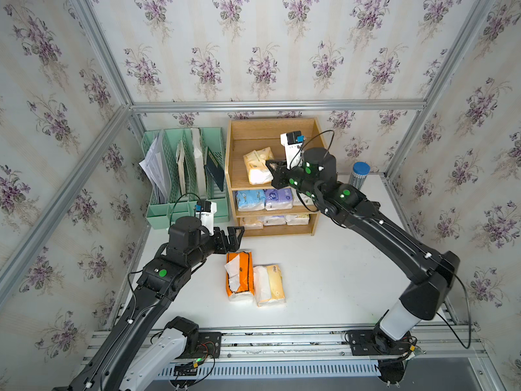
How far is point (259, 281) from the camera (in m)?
0.827
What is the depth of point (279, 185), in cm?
61.8
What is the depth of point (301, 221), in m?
0.985
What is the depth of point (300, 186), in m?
0.586
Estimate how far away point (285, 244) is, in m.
0.987
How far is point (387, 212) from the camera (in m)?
1.086
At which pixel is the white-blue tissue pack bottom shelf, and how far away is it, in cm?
(275, 220), 97.9 cm
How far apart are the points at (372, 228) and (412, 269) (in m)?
0.100
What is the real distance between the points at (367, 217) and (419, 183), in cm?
74.1
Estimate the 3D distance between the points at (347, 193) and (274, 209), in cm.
38.6
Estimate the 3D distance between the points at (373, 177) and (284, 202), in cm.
65.0
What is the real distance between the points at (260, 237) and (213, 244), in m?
0.379
